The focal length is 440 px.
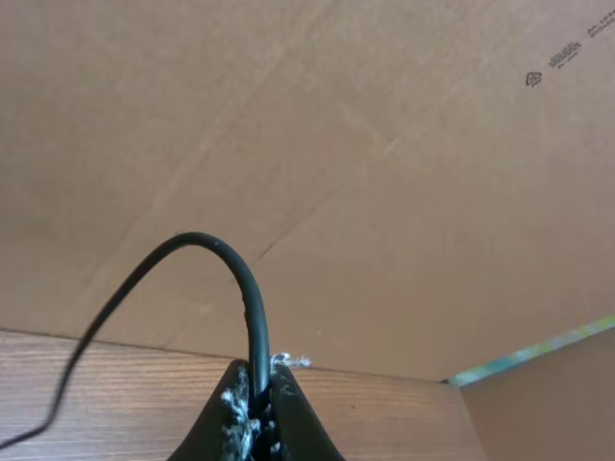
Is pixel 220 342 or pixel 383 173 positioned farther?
pixel 220 342

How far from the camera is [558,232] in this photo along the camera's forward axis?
1.804ft

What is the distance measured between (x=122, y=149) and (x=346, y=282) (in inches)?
12.58

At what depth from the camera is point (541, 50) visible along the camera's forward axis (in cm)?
33.3

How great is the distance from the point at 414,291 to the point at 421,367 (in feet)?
1.151

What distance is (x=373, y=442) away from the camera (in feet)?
2.467

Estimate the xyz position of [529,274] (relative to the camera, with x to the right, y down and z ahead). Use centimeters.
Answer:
(30.4, 6.0, 62.9)

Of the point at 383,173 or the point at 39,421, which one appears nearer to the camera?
the point at 383,173

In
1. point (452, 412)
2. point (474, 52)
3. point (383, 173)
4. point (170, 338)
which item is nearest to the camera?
point (474, 52)

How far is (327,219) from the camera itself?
0.437 meters

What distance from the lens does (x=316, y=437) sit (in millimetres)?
62

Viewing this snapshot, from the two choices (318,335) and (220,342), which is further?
(318,335)

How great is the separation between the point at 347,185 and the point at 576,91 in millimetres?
198

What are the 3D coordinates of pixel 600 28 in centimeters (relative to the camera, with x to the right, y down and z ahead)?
(20.9, -14.4, 33.0)

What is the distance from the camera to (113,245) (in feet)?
1.295

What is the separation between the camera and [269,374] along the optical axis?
3.32 inches

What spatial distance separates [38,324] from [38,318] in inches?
0.58

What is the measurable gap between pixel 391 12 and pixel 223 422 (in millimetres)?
283

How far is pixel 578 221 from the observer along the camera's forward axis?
0.539m

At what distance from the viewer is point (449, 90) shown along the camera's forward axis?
342mm

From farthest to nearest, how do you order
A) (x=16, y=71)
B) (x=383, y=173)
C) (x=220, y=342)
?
(x=220, y=342), (x=383, y=173), (x=16, y=71)

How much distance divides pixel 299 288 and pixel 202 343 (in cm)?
17.3

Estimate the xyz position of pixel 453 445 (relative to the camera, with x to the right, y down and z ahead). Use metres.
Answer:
(0.290, 0.430, 0.898)
